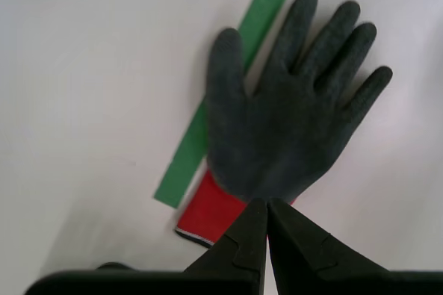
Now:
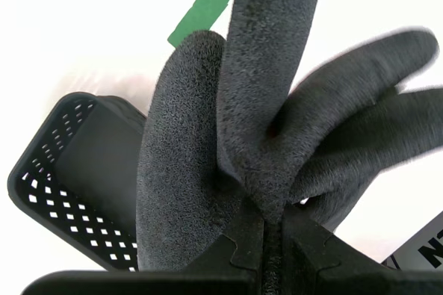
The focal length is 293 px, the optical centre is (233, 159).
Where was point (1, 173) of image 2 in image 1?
out of view
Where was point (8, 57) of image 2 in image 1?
out of view
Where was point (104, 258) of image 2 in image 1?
out of view
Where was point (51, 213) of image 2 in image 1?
out of view
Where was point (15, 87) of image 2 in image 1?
[2, 271]
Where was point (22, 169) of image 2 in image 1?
out of view
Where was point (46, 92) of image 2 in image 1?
[38, 266]
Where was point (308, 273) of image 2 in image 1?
on the gripper
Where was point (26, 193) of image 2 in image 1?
out of view
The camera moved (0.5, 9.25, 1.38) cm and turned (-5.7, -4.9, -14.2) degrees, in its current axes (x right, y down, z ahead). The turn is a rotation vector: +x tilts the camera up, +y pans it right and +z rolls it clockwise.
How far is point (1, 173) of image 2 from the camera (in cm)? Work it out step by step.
Match in image 1: out of view, so can't triangulate
Depth: about 30.9 cm
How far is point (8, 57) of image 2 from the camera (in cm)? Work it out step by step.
Match in image 1: out of view, so can't triangulate
Depth: about 27.3 cm
